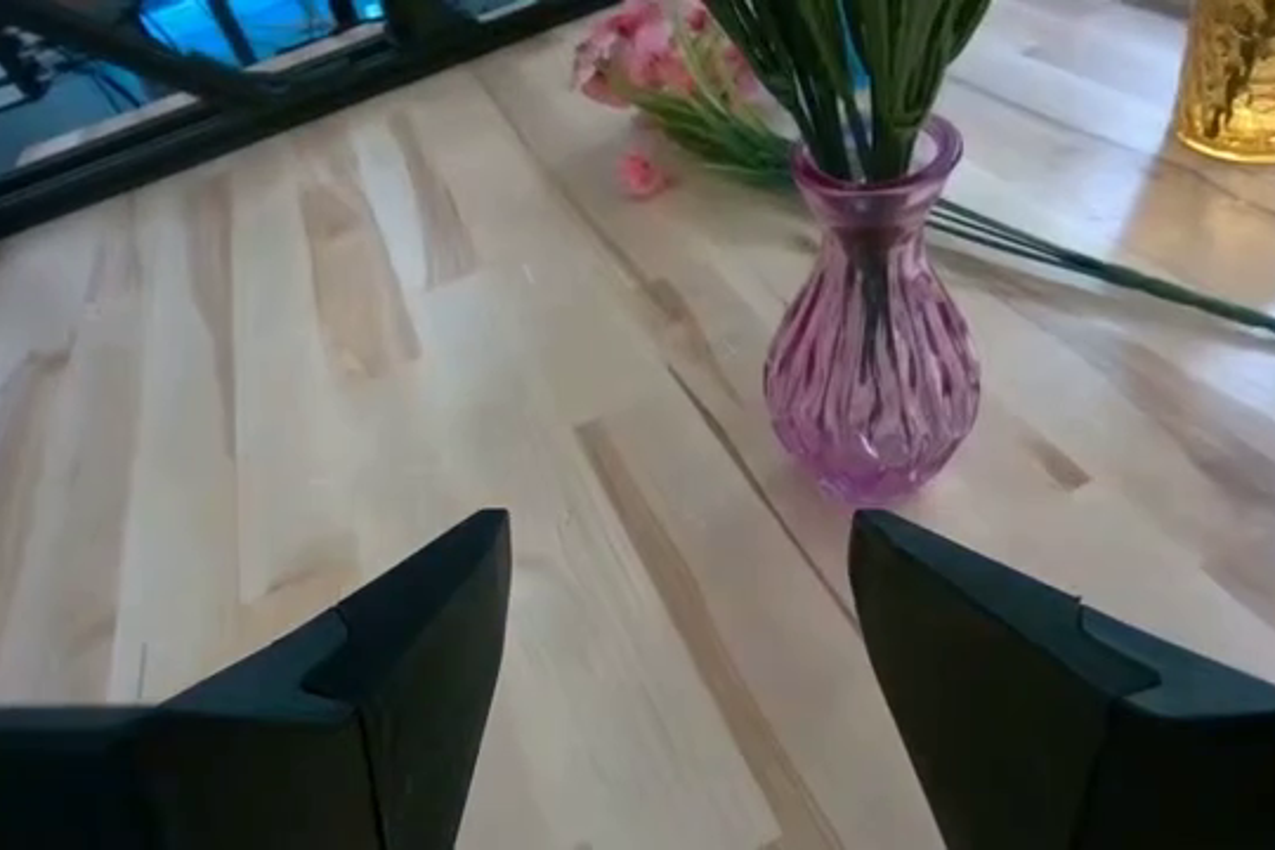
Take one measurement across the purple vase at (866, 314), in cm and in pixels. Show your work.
Real size ≈ 4.5 cm
Edge pixels: (783, 321), (958, 307)
Size in the image = √((958 - 783)² + (321 - 307)²) = 176 px
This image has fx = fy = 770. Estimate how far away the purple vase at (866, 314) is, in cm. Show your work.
Distance = focal length · real size / size in the image = 770 · 4.5 / 176 = 19.7 cm
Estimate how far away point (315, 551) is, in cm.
27.7
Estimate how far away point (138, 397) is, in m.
0.369
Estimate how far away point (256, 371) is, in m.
0.362
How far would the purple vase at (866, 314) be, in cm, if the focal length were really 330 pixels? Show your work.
Distance = focal length · real size / size in the image = 330 · 4.5 / 176 = 8.4 cm
